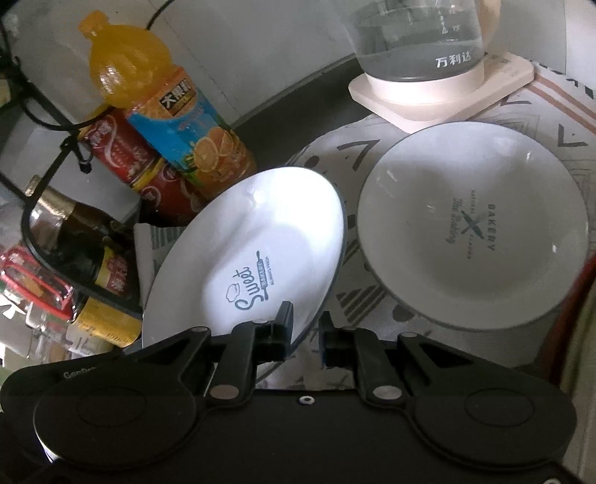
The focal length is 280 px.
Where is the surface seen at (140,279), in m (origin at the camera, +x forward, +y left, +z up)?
(0.242, 0.165, -0.033)

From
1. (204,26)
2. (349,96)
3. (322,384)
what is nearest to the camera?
(322,384)

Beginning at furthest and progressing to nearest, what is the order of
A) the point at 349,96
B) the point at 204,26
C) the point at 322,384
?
the point at 349,96 → the point at 204,26 → the point at 322,384

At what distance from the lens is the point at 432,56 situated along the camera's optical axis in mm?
181

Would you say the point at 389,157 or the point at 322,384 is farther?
the point at 389,157

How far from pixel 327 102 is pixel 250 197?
0.188 metres

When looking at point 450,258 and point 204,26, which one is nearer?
point 450,258

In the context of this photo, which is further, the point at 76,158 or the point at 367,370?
the point at 76,158

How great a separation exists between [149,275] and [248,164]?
169 millimetres

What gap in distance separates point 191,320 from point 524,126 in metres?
0.353

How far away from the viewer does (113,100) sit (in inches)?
7.77

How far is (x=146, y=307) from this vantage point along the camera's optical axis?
0.227m

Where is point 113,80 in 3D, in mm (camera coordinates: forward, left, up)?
(178, 179, 156)

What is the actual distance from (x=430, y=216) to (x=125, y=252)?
0.306 meters

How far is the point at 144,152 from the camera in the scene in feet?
0.887

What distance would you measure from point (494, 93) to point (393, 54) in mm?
117

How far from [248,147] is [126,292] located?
229 mm

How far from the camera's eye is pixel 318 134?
0.306 meters

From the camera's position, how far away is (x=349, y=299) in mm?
197

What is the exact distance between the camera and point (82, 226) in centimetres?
23.2

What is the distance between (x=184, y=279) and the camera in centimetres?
23.0

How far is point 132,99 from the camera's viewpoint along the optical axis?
0.199 m

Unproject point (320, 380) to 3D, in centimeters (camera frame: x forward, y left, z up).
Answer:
(17.3, -1.1, -9.1)
